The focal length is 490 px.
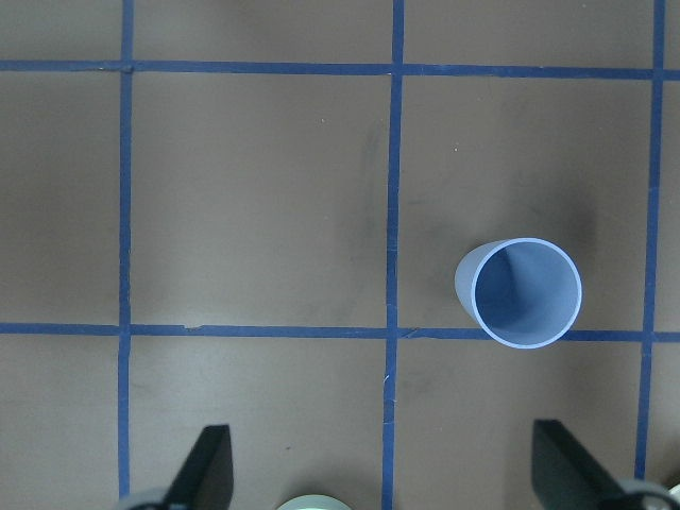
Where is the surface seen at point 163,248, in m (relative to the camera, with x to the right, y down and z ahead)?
(-0.160, -0.008, 0.442)

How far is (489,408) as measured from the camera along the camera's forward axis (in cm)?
45.3

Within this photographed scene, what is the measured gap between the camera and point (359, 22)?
0.432m

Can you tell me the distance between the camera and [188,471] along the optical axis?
119 millimetres

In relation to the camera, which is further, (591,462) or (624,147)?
(624,147)

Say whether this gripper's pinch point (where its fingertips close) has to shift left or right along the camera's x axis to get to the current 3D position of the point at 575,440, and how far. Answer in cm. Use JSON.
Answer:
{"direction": "right", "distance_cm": 5.0}

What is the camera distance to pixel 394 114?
43.7 cm

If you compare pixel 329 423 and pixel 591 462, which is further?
pixel 329 423

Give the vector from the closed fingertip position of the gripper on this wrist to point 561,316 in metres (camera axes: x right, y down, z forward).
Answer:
(0.148, -0.014, 0.198)

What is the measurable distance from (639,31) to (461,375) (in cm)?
34.5

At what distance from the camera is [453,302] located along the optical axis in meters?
0.448

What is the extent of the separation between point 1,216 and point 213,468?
1.397 ft

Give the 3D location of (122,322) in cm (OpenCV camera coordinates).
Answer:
(-19.7, 5.9, 44.4)

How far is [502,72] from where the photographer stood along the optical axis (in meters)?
0.435

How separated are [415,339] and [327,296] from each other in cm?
8.9

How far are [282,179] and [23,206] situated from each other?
232mm

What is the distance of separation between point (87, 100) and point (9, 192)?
109 mm

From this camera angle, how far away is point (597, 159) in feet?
1.447

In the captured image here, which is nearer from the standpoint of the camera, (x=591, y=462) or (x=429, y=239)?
(x=591, y=462)

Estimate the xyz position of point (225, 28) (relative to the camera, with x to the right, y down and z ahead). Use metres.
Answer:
(-0.102, -0.201, 0.432)

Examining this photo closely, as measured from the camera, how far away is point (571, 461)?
0.120 meters

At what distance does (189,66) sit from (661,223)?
17.53 inches

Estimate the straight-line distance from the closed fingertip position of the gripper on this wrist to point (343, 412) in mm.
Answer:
304

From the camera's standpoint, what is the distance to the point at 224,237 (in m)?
0.442

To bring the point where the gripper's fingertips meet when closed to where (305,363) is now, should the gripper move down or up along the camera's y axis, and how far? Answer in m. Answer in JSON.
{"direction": "down", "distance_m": 0.040}
